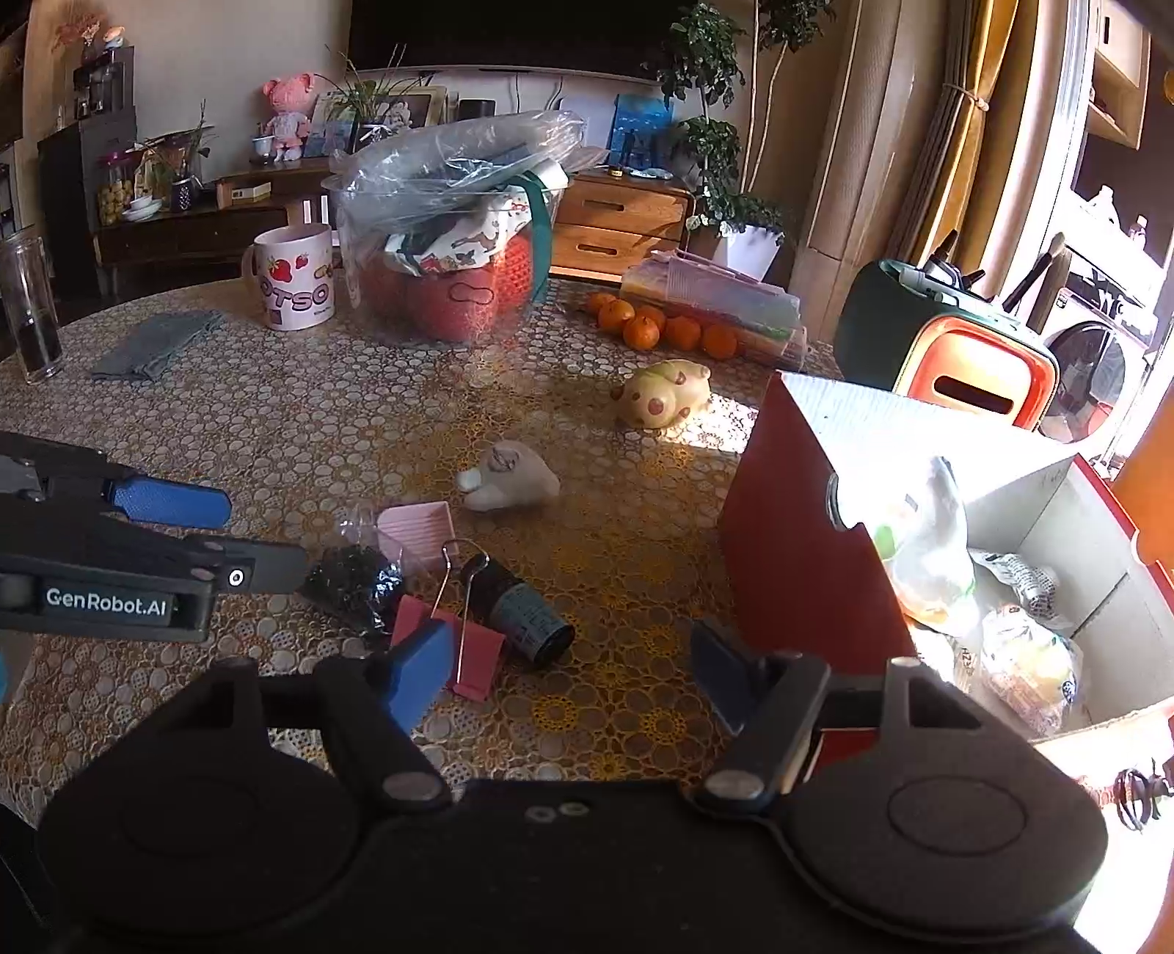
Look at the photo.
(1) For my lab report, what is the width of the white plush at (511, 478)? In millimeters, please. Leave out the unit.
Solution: 54
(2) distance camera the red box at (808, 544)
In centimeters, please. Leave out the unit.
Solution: 21.3
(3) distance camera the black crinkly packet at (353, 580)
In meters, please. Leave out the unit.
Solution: 0.235
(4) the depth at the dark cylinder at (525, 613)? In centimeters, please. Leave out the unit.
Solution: 23.6
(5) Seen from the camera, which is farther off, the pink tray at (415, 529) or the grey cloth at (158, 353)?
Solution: grey cloth
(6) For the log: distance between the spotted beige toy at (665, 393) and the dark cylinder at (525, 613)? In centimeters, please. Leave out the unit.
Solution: 20.2
